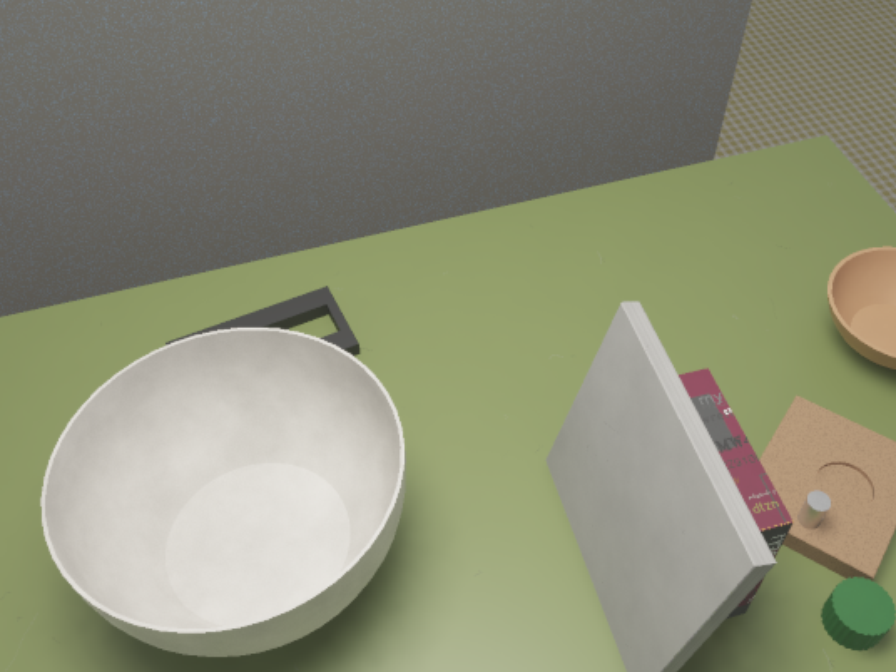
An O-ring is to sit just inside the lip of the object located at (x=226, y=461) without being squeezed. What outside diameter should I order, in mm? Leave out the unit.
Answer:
191
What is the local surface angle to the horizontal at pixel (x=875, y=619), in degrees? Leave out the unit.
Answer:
0
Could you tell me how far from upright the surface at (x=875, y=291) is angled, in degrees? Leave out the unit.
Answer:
47
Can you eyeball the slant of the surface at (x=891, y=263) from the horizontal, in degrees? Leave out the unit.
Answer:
66
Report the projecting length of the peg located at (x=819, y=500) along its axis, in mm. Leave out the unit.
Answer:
22
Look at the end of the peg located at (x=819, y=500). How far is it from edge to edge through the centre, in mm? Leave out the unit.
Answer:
14
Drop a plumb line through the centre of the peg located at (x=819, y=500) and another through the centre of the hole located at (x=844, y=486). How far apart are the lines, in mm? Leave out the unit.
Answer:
37
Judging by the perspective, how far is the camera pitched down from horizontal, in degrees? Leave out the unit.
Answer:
49
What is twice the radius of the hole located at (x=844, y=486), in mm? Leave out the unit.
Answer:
37
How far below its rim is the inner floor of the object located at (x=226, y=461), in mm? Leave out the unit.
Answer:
90
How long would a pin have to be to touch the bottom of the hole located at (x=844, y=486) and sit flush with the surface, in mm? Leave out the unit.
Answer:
3
